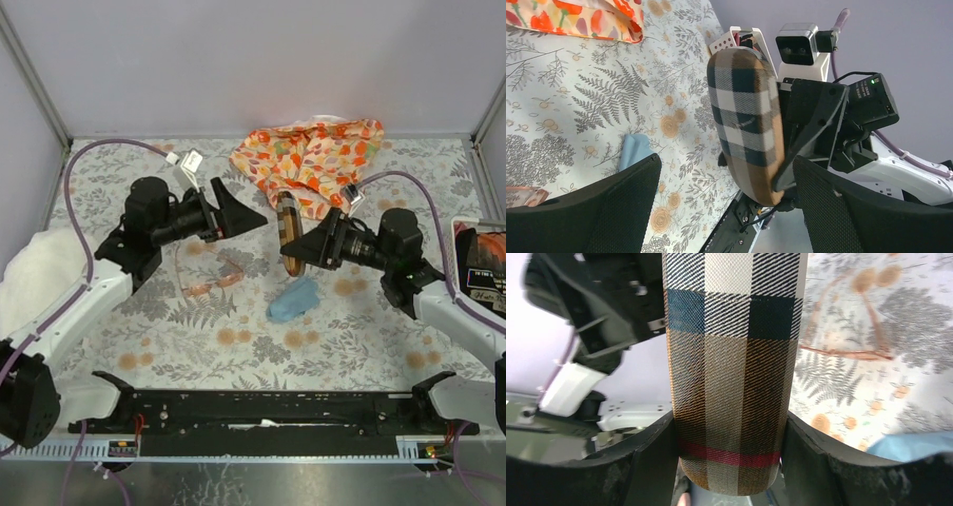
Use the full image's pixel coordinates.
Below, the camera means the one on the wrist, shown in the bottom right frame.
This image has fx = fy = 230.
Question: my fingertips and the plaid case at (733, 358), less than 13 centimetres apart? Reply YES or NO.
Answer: YES.

